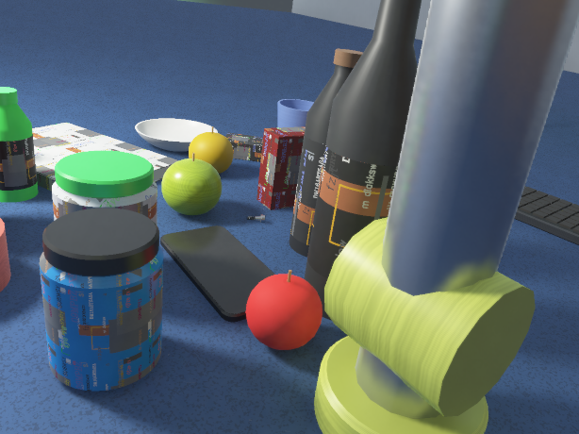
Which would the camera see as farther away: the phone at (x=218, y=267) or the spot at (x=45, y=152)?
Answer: the spot at (x=45, y=152)
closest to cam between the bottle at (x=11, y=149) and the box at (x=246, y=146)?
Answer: the bottle
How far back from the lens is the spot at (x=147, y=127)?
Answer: 33.1 inches
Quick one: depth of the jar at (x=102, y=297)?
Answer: 11.8 inches
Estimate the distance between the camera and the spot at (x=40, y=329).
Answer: 15.2 inches
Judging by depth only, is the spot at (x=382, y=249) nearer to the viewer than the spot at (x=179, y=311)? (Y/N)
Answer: Y
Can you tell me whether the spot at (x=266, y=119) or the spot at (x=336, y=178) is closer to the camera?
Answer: the spot at (x=336, y=178)
